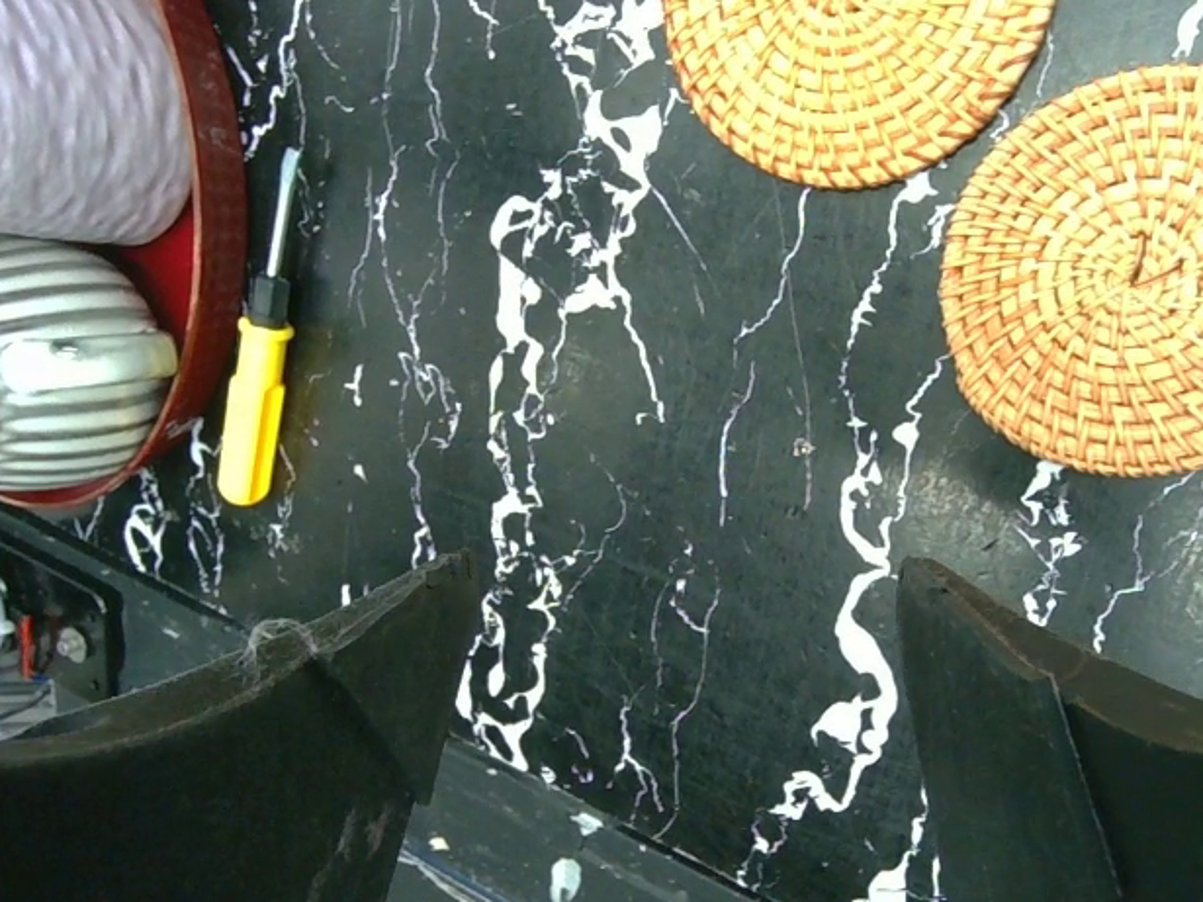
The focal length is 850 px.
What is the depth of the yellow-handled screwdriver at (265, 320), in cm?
34.6
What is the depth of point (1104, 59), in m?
0.206
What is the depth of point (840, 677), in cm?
27.2
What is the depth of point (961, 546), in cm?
24.7
